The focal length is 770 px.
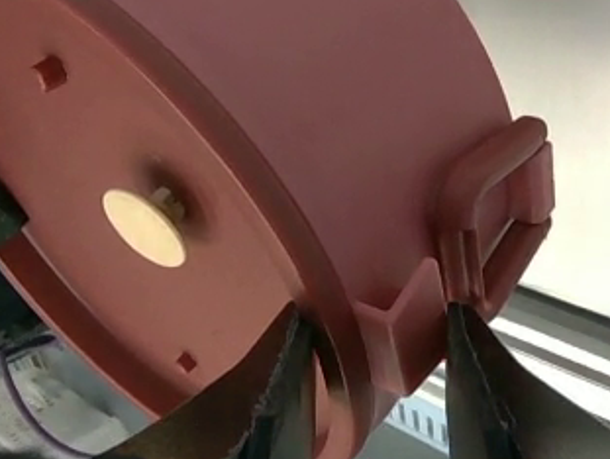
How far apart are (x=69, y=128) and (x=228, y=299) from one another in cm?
5.2

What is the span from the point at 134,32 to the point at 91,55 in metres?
0.034

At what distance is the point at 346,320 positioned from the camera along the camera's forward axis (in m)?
0.132

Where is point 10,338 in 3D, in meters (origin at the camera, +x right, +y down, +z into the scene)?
(-0.195, 0.073, 0.538)

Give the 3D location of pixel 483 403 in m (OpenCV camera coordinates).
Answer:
(0.022, 0.021, 0.092)

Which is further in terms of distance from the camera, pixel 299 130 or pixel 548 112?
pixel 548 112

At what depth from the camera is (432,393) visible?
1.501 feet

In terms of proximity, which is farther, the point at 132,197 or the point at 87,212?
the point at 87,212

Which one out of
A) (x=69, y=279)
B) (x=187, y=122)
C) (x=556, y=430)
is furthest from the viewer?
(x=69, y=279)

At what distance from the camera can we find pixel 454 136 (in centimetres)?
14.9

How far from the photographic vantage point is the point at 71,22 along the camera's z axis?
12.8 centimetres

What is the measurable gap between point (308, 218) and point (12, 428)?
804mm

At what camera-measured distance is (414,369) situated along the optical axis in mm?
137

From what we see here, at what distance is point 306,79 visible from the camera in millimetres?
131

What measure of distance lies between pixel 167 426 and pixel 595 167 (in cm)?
25.9

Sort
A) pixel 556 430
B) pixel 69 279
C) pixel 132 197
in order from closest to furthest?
pixel 556 430 → pixel 132 197 → pixel 69 279

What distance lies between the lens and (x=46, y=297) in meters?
0.237

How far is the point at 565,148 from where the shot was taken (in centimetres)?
31.1

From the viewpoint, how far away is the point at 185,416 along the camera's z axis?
0.092 metres

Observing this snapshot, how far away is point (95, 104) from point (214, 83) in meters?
0.051

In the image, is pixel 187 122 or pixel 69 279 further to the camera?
pixel 69 279

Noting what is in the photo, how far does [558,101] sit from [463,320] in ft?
0.665

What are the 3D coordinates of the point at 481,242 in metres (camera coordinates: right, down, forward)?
(0.036, 0.003, 0.154)
